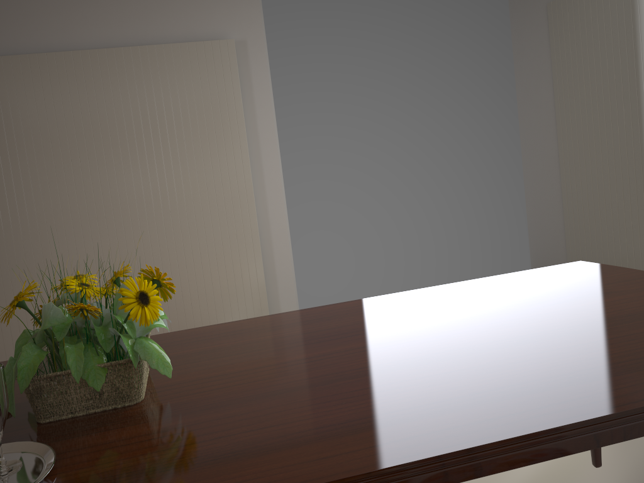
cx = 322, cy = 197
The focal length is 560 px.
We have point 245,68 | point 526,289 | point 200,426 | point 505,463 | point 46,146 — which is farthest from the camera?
point 245,68

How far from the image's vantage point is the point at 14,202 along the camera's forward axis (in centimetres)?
347

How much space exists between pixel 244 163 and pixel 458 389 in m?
3.03

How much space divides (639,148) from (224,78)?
255 cm

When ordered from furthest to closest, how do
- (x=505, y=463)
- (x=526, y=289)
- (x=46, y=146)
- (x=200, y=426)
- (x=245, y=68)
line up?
(x=245, y=68), (x=46, y=146), (x=526, y=289), (x=200, y=426), (x=505, y=463)

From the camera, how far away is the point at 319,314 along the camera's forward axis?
4.39ft

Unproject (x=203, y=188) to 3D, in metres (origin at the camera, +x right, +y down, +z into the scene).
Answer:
(-0.79, -0.05, 3.71)

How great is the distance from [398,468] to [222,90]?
10.8 feet

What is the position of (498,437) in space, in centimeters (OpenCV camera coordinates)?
(23, 31, 71)

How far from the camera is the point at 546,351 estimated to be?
965 millimetres

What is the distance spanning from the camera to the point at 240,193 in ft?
12.3

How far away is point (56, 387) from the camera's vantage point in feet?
2.97

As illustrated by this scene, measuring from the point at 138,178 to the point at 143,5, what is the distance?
1.13 meters

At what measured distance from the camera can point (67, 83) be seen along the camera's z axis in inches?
138

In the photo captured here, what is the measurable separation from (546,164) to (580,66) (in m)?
0.77

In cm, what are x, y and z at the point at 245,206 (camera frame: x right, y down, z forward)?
(-52, 6, 377)

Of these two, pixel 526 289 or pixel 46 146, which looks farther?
pixel 46 146

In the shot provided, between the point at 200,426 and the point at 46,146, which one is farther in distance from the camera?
the point at 46,146

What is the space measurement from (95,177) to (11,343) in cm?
118

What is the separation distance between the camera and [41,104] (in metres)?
3.47

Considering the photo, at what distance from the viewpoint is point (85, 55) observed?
11.5ft

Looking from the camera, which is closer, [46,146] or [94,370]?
[94,370]

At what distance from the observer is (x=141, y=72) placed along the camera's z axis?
11.8 ft
